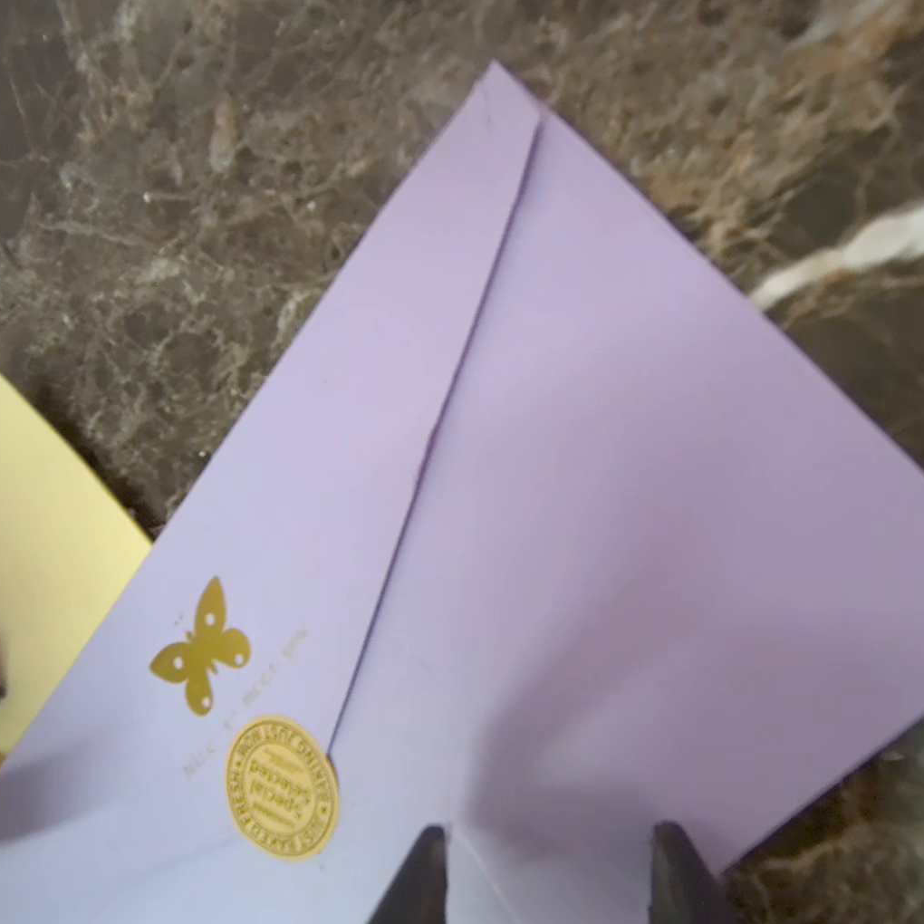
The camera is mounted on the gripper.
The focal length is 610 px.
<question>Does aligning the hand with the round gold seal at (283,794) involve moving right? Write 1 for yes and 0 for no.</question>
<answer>0</answer>
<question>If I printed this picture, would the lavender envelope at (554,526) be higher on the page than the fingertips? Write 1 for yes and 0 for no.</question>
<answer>1</answer>
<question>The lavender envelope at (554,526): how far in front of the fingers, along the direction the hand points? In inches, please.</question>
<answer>1.0 in</answer>
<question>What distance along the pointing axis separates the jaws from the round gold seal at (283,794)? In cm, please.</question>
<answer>2.0 cm</answer>
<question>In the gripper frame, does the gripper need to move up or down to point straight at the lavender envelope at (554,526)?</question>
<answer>up</answer>
